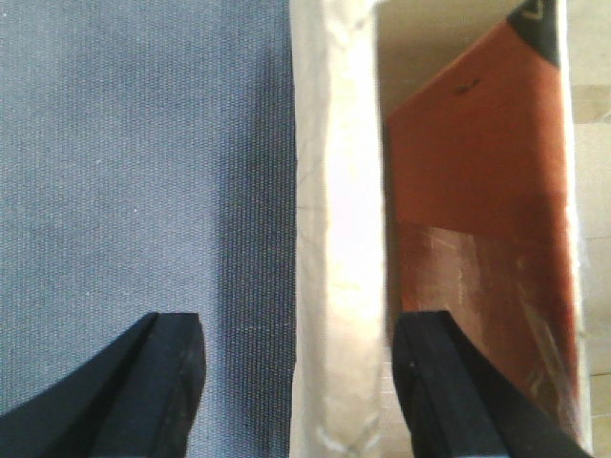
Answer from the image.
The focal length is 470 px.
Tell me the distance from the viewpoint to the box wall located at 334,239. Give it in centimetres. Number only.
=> 7.9
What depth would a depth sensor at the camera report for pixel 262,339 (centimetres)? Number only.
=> 24.6
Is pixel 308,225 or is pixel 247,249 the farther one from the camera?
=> pixel 247,249
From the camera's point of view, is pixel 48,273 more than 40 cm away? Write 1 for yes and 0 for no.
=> 0
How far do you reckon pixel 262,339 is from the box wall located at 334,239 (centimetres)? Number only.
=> 18.0
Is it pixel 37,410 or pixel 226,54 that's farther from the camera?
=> pixel 226,54
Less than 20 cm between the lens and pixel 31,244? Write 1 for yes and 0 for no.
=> 0
